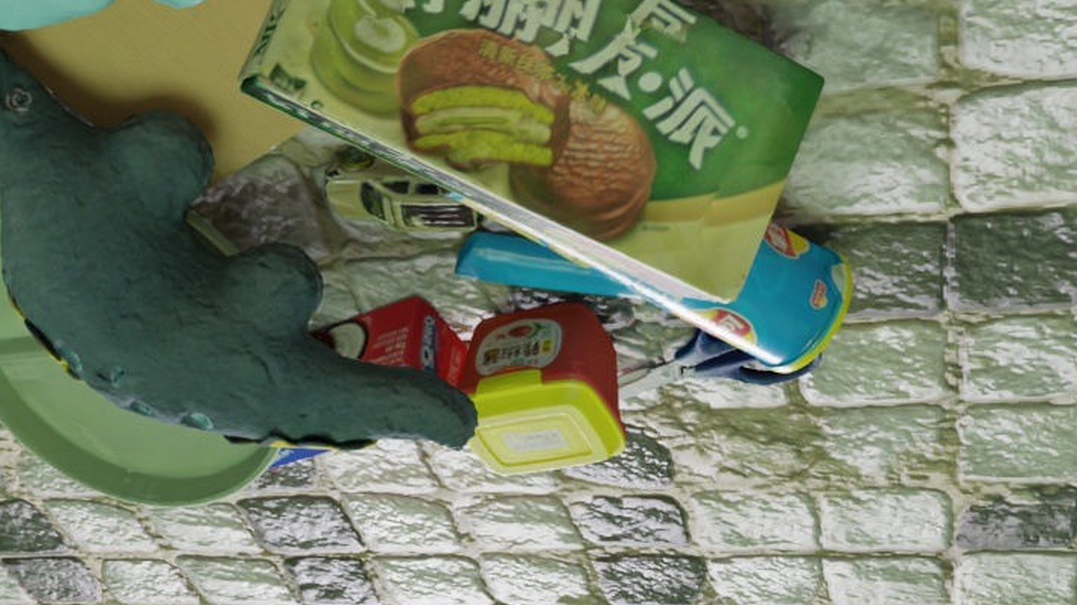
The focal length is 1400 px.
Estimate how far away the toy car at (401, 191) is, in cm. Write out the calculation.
Edges: (329, 161), (479, 227)
True span ≈ 8.8 cm
Span in the image = √((479 - 329)² + (227 - 161)²) = 164 px
Depth = focal length × true span / span in the image = 1400 × 8.8 / 164 = 75.1 cm
